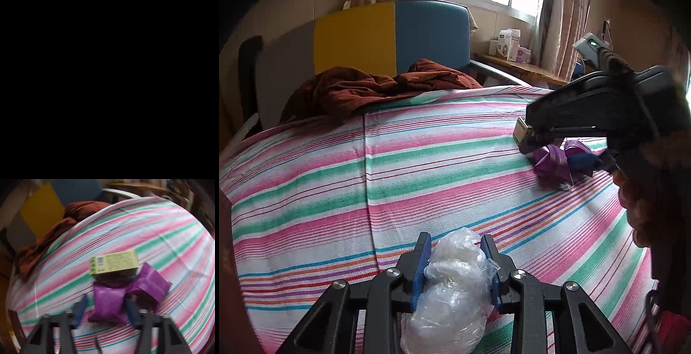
Input: Does the pale green cardboard box located at x=114, y=262 lie beyond 30 centimetres of the camera? True or false?
Output: False
Input: Does the spot at pixel x=105, y=326 lie beyond 5 centimetres of the camera? True or false?
Output: True
Input: Does the purple foil packet located at x=109, y=304 lie beyond 19 centimetres of the camera? True or false?
Output: False
